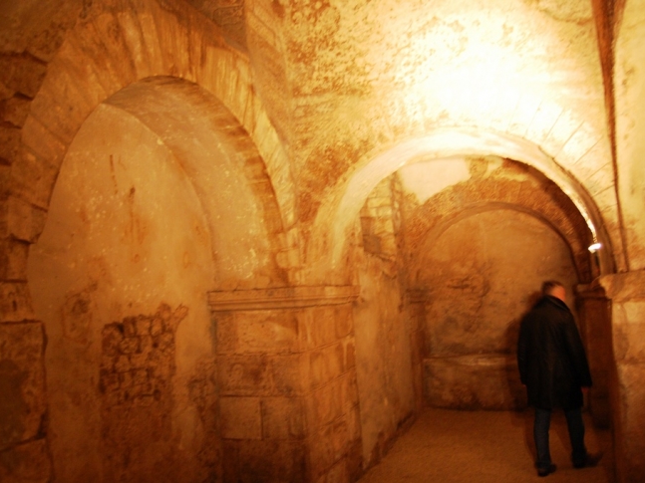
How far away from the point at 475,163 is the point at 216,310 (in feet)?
12.9

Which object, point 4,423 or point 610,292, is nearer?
point 4,423

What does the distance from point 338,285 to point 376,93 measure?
1.44 metres

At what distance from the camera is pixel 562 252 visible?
689 cm

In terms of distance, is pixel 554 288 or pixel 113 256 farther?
pixel 554 288

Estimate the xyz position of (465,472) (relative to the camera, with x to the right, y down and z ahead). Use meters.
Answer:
(1.15, 1.86, 4.46)

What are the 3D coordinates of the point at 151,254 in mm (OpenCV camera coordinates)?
(-957, 72, 3138)

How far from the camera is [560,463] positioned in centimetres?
451

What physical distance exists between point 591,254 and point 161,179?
4.48 m

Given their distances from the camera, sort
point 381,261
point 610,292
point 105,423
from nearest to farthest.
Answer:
point 105,423, point 610,292, point 381,261

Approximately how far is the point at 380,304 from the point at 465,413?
7.12 feet

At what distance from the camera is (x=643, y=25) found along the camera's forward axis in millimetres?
3012

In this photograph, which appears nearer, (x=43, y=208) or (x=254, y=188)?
(x=43, y=208)

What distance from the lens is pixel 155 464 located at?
9.88 ft

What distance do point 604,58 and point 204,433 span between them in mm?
3349

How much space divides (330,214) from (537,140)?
145cm

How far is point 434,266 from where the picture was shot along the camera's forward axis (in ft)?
24.1

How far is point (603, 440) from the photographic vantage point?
521cm

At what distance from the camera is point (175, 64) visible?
265 cm

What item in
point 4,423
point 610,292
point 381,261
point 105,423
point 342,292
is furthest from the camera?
point 381,261

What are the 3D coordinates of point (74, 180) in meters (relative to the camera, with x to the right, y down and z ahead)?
(-1.15, -0.28, 2.62)

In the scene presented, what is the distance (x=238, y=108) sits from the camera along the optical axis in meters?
3.21

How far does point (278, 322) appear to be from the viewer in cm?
368
